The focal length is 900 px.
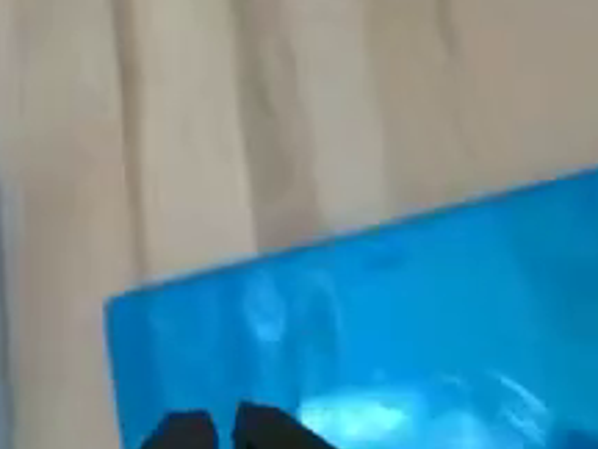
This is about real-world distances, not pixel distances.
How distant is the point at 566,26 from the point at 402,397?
0.12 metres

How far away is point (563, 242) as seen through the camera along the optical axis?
259 millimetres

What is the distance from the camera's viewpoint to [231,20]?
1.047 ft

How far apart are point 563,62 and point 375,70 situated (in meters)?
0.06

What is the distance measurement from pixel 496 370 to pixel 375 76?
0.10m

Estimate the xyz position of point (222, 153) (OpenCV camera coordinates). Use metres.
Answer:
(-0.027, -0.024, 0.311)

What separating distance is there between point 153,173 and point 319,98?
0.07m

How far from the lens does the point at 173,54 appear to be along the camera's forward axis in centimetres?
32.5

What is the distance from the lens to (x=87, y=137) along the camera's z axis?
1.092ft

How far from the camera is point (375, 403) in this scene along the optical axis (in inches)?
10.54

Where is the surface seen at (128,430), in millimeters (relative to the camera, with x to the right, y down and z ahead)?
(-57, 69, 293)

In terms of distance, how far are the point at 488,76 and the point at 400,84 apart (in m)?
0.03

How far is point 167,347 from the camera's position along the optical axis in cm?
29.3

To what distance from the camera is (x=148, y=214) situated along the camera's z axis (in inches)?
12.50

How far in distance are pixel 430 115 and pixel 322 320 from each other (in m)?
0.07

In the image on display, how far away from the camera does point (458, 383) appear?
0.26 meters

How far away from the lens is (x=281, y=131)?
0.30 m

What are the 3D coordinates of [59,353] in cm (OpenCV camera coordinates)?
(-8.9, 4.7, 32.0)
